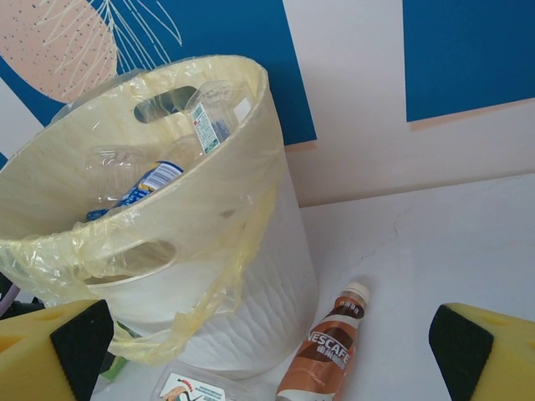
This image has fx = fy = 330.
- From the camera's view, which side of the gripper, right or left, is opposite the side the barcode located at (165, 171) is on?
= right
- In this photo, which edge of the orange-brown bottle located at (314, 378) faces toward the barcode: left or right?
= left
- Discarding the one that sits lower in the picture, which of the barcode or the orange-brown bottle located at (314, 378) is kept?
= the barcode
